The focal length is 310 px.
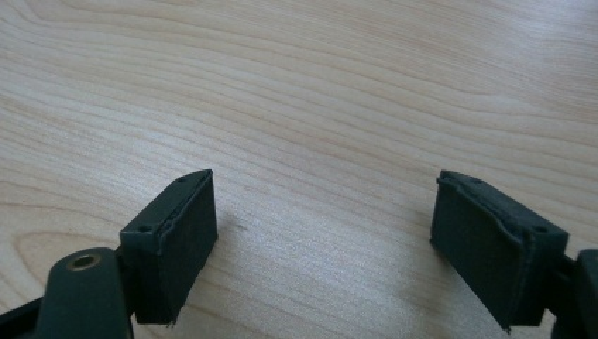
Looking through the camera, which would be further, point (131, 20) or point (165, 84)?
point (131, 20)

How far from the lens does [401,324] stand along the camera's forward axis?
9.2cm

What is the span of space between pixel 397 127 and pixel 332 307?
7.3 centimetres

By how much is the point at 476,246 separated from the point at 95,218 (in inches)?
4.64

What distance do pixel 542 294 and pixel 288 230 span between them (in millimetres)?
69

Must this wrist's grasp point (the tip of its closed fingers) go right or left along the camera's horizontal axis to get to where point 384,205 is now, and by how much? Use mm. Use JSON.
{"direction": "right", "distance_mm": 22}

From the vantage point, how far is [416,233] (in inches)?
4.14

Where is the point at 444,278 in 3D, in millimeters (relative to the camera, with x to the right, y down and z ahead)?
(47, 35, 98)

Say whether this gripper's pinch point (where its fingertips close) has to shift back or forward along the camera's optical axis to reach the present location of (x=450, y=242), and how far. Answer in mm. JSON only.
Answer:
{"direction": "back", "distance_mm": 31}

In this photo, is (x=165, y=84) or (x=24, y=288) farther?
(x=165, y=84)

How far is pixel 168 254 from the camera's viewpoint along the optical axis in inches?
2.49

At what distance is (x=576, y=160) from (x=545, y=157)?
0.011m

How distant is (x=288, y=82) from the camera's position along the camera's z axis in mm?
137

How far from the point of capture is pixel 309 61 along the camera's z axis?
0.471ft

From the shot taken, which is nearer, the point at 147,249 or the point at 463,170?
the point at 147,249

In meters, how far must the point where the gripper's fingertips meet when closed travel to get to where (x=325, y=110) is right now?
0.036

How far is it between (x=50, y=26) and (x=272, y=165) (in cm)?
14.3

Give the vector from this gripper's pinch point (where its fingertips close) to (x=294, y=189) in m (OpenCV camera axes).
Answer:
(-0.010, 0.001, 0.000)

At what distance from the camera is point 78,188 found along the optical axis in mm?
111

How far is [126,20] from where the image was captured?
158 millimetres

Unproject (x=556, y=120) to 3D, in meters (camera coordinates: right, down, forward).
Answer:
(0.108, -0.020, 0.127)

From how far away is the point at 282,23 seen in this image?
157 millimetres

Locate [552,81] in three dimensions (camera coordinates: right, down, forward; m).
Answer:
(0.115, -0.040, 0.138)

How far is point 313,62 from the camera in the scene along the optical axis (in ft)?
0.470

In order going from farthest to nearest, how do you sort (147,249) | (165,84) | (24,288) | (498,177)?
(165,84) → (498,177) → (24,288) → (147,249)

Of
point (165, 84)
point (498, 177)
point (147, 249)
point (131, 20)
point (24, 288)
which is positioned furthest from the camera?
point (131, 20)
